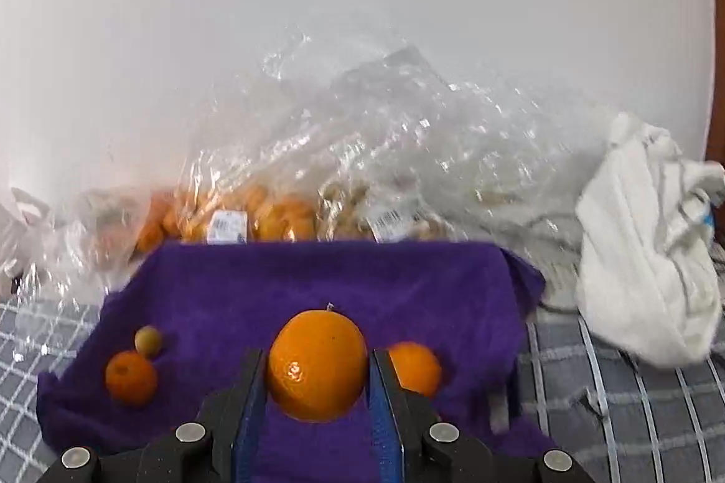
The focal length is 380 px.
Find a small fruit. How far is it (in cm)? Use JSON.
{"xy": [130, 376], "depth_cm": 24.9}
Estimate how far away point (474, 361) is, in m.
0.227
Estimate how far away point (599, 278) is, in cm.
22.2
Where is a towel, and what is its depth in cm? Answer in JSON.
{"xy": [463, 300], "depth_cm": 27.7}
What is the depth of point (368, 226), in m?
0.344
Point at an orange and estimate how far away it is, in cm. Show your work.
Location: (317, 360)
Edges: (268, 365), (366, 365)
Size in pixels = 366 − 268 = 98 px
Actual size ≈ 2.9 cm
Depth = focal length × actual size ÷ size in pixels = 380 × 2.9 ÷ 98 = 11.2 cm
